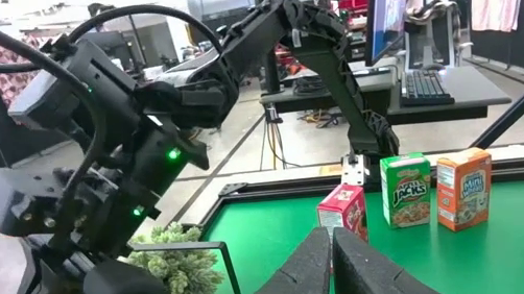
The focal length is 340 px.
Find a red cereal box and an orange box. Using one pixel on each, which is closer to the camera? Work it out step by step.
Red cereal box: at (341, 209), depth ~ 45.9 cm
Orange box: at (465, 168), depth ~ 51.9 cm
Depths: 45.9 < 51.9
Answer: red cereal box
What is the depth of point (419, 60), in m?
3.500
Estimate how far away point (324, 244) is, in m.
0.090
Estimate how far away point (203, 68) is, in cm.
31.7
